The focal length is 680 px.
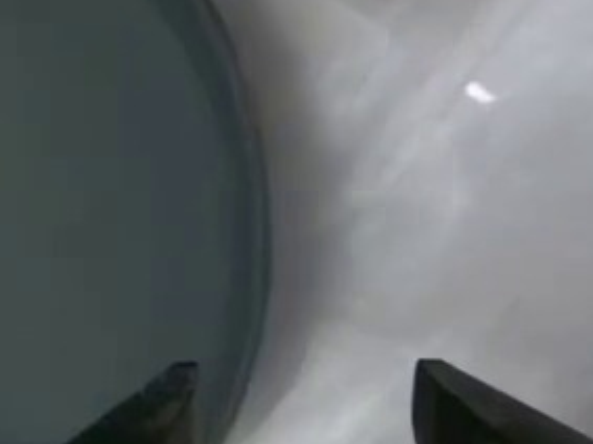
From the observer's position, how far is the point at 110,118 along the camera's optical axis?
17.6 centimetres

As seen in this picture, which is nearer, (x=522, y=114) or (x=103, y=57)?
(x=522, y=114)

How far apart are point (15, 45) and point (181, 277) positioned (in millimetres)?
78

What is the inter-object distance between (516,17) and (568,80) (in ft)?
0.056

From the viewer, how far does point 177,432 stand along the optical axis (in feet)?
0.255

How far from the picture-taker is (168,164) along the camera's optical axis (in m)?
0.172

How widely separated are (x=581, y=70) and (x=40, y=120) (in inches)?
5.25

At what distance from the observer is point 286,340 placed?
0.169 metres

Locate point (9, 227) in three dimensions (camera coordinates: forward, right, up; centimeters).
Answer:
(18.8, -8.2, -0.2)

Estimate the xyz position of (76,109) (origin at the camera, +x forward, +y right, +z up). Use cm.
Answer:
(17.9, -5.8, 2.9)

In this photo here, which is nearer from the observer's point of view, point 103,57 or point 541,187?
point 541,187

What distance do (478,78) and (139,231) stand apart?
0.296 feet

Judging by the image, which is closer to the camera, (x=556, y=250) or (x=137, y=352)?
(x=556, y=250)

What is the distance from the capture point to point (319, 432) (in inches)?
6.60

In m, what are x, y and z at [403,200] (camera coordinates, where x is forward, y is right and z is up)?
(0.158, 0.024, 0.005)

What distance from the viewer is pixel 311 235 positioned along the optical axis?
0.165 meters

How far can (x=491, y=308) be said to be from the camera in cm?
15.4

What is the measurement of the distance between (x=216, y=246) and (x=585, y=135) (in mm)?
87

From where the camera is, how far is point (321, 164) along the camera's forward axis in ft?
0.534

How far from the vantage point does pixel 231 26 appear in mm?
167

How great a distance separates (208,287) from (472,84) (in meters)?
0.079
